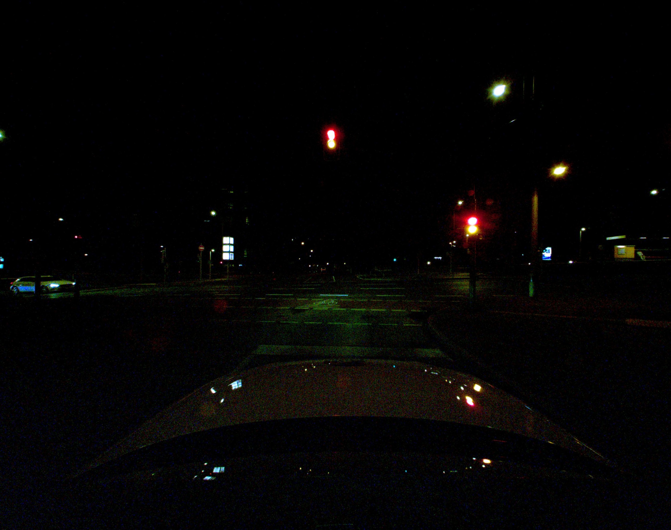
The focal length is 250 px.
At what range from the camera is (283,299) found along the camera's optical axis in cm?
1142

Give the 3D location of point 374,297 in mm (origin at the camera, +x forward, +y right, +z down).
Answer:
(12638, 1718, 1672)

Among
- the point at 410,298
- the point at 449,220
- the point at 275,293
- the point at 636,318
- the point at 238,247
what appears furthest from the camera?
the point at 238,247

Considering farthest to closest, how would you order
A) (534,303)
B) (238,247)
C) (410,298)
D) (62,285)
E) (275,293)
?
(238,247) > (62,285) > (275,293) > (410,298) > (534,303)

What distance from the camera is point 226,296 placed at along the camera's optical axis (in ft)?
42.5

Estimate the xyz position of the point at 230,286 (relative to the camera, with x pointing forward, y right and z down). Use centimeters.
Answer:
(2103, -917, 188)

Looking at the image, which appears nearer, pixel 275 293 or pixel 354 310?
pixel 354 310

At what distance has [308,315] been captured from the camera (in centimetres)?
788

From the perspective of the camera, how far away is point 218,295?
13.7 metres

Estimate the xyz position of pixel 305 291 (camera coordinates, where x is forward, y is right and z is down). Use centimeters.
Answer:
(1528, -209, 168)

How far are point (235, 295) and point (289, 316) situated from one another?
714 centimetres

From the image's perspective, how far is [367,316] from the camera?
779 cm

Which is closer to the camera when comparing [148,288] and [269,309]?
[269,309]

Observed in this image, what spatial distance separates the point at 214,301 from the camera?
1107 cm

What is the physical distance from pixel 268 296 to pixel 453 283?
13598mm

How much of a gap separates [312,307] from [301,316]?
5.71 feet

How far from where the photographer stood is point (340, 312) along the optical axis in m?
8.39

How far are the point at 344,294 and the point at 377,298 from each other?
2.29m

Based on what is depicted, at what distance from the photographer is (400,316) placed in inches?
306

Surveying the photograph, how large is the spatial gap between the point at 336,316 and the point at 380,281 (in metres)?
14.2

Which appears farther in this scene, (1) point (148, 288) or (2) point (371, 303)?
(1) point (148, 288)

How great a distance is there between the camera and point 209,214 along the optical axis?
60015mm

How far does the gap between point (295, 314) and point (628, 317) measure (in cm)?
887
